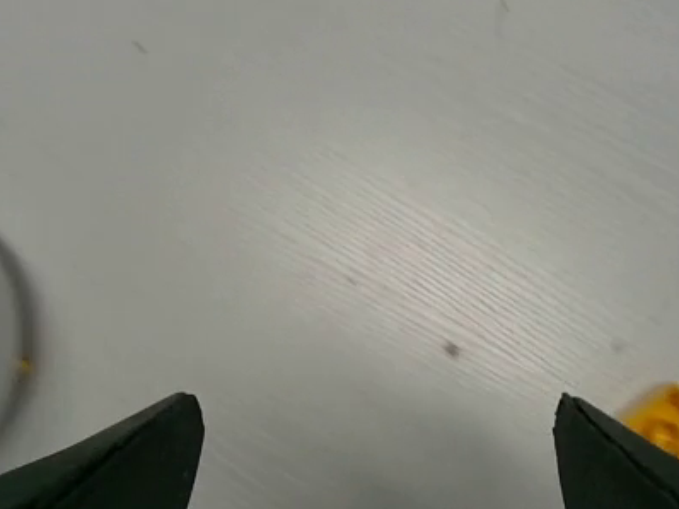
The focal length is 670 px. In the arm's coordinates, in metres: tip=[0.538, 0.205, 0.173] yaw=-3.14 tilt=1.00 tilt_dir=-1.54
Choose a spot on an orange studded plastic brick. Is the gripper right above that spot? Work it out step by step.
Orange studded plastic brick: pixel (667, 419)
Going straight down, the gripper lands at: (407, 411)
Offset right in the image ≈ 0.108 m
Offset up in the image ≈ -0.003 m
Image right, in the arm's axes = (cos(yaw), sin(yaw)) = (cos(-3.14), sin(-3.14)) = (-1.000, -0.002)
Image up, in the arm's axes = (-sin(yaw), cos(yaw)) = (0.002, -1.000)
Move = offset right × image right + offset up × image up = 0.108 × (-1.000, -0.002) + (-0.003) × (0.002, -1.000) = (-0.108, 0.003) m
Target = tip + move = (0.538, 0.205) + (-0.108, 0.003) = (0.430, 0.208) m
Distance to move = √((-0.108)² + 0.003²) = 0.108 m
Lined up (within 0.02 m)? 0.108 ≥ 0.02, so no
